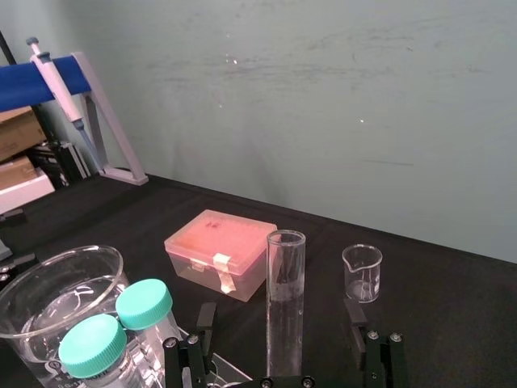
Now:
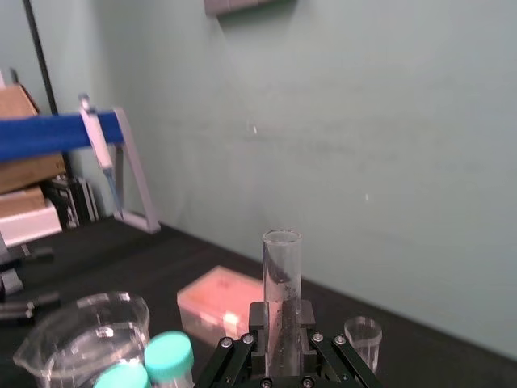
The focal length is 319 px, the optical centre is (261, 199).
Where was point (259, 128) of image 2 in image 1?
[240, 59]
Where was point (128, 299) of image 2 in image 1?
[96, 250]
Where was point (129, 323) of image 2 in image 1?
[105, 277]
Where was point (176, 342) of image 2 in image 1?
[150, 287]
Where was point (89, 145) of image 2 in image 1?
[52, 98]
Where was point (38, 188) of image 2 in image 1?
[25, 158]
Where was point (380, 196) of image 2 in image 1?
[376, 118]
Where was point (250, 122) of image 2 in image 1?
[228, 54]
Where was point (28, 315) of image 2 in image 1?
[2, 279]
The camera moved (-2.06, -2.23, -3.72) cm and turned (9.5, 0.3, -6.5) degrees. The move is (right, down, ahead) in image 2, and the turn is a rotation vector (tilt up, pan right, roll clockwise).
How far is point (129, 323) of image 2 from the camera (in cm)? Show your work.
In image 1: (105, 277)
Lens distortion: small
With the camera's turn undone = (105, 277) rotated by (-9.5, -0.3, 6.5) degrees = (83, 316)
Shift in x = 83 - 129 = -46 px
Pixels from centre = 83 - 261 = -178 px
Depth = (focal length * move right - pixels from centre * move ahead) / shift = (319 * (-2.06) - (-178) * (-3.72)) / (-46) = (-657.14 - 662.16) / (-46) = -1319.3 / (-46) = 28.7 cm
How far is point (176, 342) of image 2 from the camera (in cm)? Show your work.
In image 1: (150, 287)
Lens distortion: small
With the camera's turn undone = (150, 287) rotated by (-9.5, -0.3, 6.5) degrees = (129, 333)
Shift in x = 129 - 176 = -47 px
Pixels from centre = 129 - 261 = -132 px
Depth = (focal length * move right - pixels from centre * move ahead) / shift = (319 * (-2.06) - (-132) * (-3.72)) / (-47) = (-657.14 - 491.04) / (-47) = -1148.18 / (-47) = 24.4 cm
